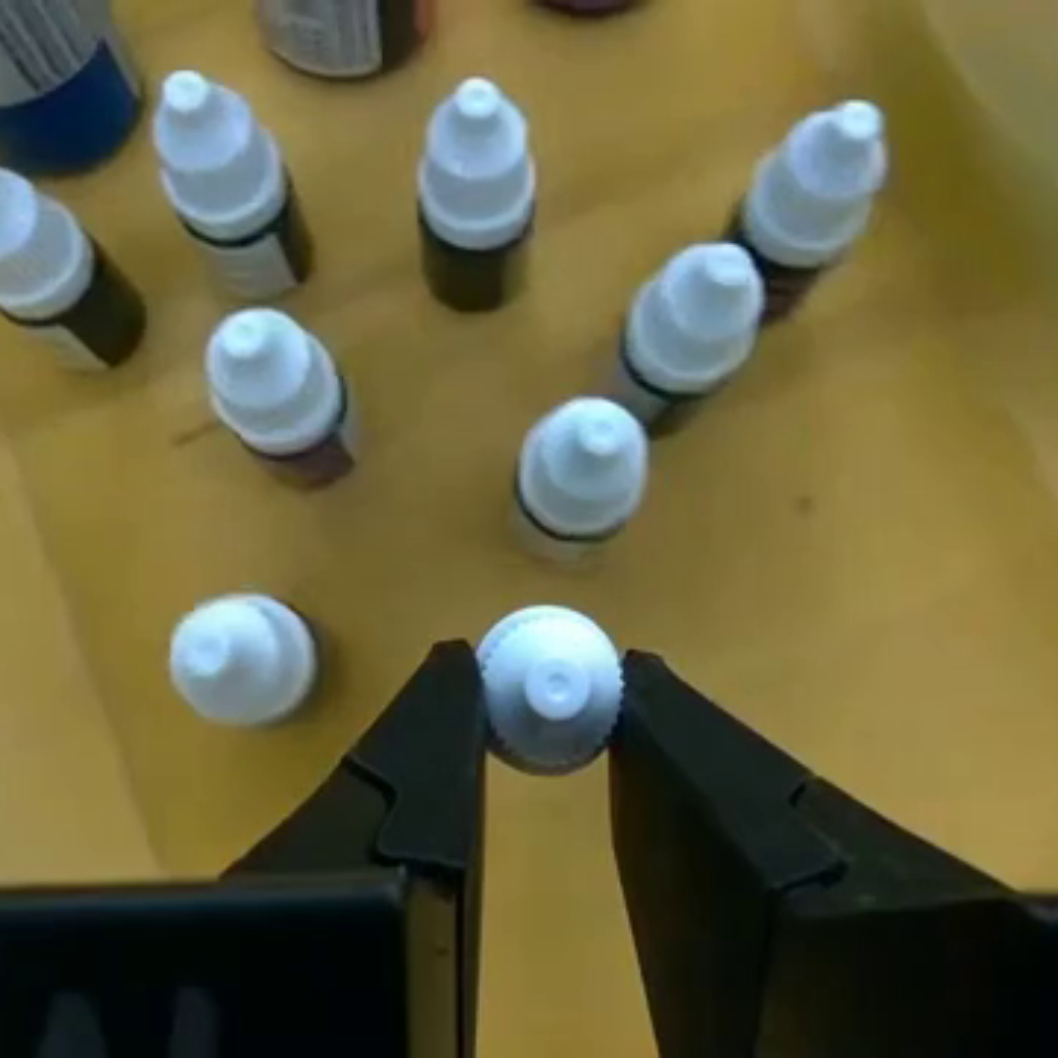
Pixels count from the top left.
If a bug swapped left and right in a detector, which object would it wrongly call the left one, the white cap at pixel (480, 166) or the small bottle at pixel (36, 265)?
the white cap
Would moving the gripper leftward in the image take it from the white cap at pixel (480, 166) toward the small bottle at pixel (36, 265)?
yes
